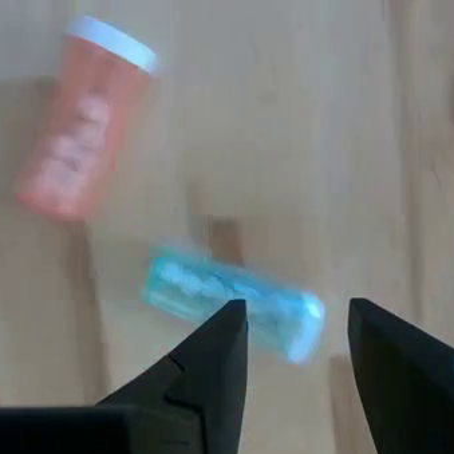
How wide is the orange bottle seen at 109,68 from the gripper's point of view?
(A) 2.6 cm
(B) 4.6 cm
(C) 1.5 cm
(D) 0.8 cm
A
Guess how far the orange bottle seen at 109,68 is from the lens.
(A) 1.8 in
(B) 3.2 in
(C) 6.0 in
C
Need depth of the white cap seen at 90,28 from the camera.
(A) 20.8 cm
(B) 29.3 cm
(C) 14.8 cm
C
